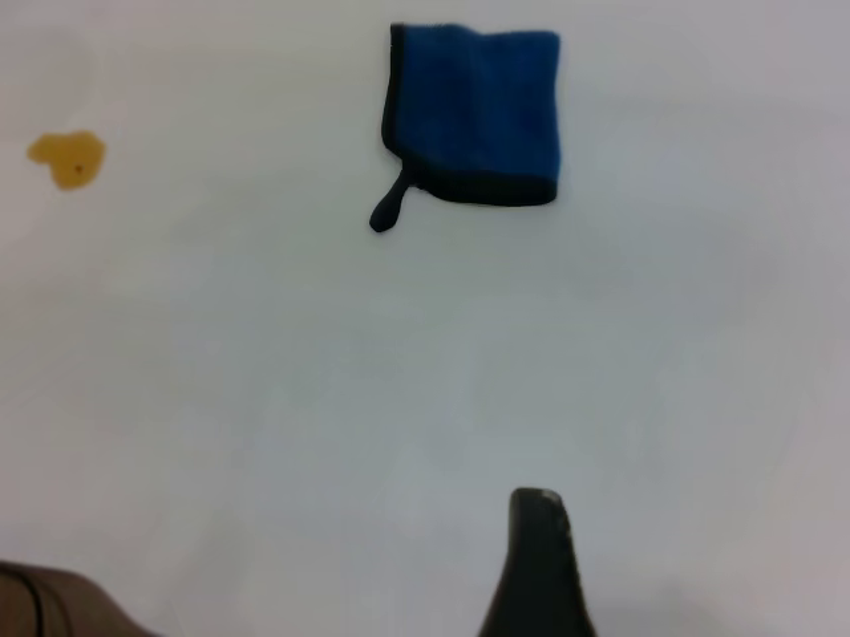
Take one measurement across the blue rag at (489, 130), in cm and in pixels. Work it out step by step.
Physical size ≈ 10.9 cm
Edges: (382, 127), (556, 132)
Size in pixels = √((556 - 382)² + (132 - 127)²) = 174 px
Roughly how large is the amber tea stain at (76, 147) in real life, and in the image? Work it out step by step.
Physical size ≈ 3.7 cm
Edges: (51, 173), (92, 132)
Size in pixels = √((92 - 51)² + (173 - 132)²) = 58 px
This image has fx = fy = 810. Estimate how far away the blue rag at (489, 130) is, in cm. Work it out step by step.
Depth = focal length × physical size / size in pixels = 810 × 10.9 / 174 = 50.7 cm
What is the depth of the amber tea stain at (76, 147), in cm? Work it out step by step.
Depth = focal length × physical size / size in pixels = 810 × 3.7 / 58 = 51.7 cm
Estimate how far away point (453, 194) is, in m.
0.501
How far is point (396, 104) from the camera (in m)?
0.516
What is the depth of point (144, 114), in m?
0.541
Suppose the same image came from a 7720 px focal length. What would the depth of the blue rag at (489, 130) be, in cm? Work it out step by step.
Depth = focal length × physical size / size in pixels = 7720 × 10.9 / 174 = 483.6 cm
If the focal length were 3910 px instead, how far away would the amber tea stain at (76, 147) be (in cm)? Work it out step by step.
Depth = focal length × physical size / size in pixels = 3910 × 3.7 / 58 = 249.4 cm
